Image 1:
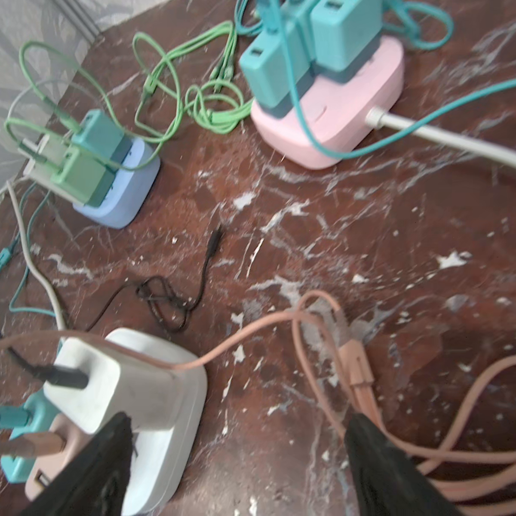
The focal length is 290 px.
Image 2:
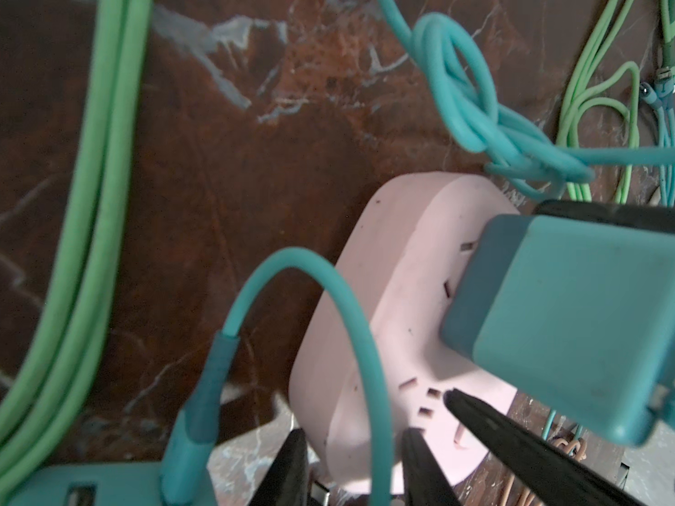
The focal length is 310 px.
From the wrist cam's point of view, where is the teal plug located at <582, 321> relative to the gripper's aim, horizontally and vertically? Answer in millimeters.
48 millimetres to the right, 50 millimetres up.
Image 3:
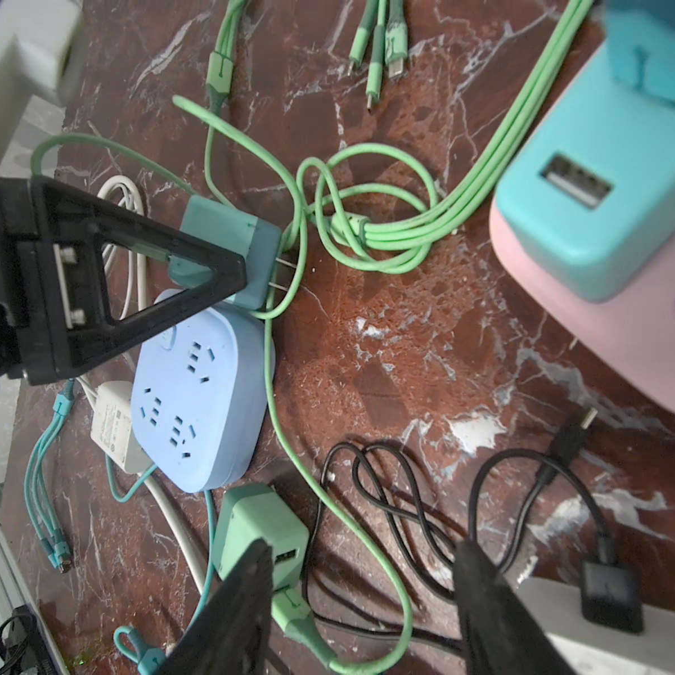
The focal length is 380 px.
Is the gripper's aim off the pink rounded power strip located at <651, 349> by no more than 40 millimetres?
No.
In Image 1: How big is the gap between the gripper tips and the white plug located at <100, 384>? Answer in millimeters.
82 millimetres.
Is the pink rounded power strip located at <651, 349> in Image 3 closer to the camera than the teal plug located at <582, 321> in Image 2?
No.
